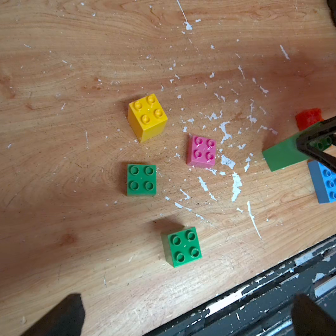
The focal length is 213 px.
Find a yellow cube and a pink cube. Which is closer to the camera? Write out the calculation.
Yellow cube: at (147, 116), depth: about 22.6 cm
Pink cube: at (202, 151), depth: about 26.2 cm
Depths: 22.6 < 26.2
Answer: yellow cube
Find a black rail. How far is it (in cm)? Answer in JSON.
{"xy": [257, 306], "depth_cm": 27.2}
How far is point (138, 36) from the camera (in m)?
0.28
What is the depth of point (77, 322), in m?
0.09
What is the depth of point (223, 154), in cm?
29.2
